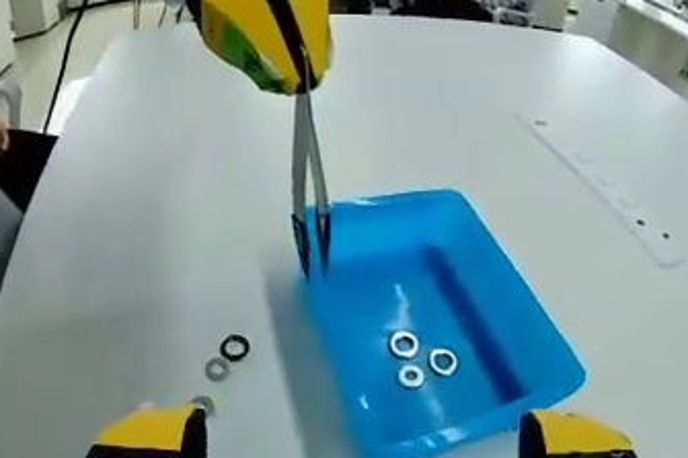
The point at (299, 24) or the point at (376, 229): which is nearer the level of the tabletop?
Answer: The point at (376, 229) is lower.
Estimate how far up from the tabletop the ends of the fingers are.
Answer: The drop is 0.103 m.
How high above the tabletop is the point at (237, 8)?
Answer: Its height is 0.194 m.
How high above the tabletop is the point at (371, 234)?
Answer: Its height is 0.025 m.
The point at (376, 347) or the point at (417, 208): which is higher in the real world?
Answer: It's the point at (417, 208).
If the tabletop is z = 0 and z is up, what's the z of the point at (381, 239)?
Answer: Its height is 0.020 m.
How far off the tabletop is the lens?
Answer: The camera is at 0.231 m.
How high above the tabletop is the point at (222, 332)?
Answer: Its height is 0.000 m.
